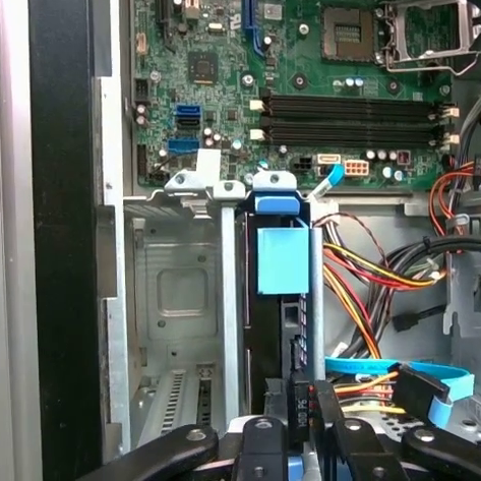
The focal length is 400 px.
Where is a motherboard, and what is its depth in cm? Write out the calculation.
Position in the image: (267, 79)
Endpoints: (133, 91), (451, 91)
Apparent span = 451 - 133 = 318 px
True span: about 24.0 cm
Distance from the camera = focal length * true span / apparent span = 400 * 24.0 / 318 = 30.2 cm
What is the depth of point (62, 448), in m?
0.131
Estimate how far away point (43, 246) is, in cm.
12.9
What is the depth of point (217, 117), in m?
0.291
